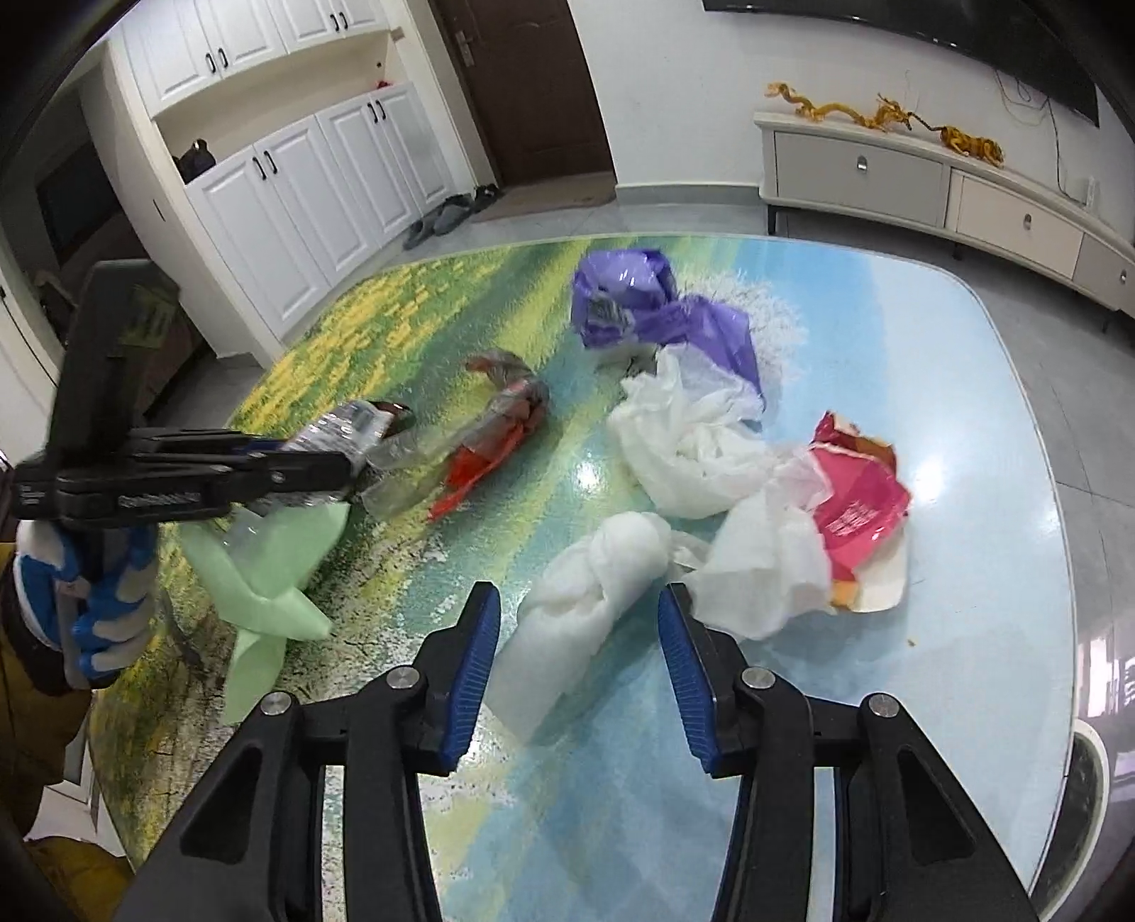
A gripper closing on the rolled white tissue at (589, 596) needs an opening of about 2.5 centimetres.
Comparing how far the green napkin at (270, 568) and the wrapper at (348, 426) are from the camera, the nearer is the green napkin.
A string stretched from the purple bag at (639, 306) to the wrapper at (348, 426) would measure 14.5 centimetres.
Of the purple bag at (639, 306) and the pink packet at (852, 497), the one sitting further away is the purple bag.
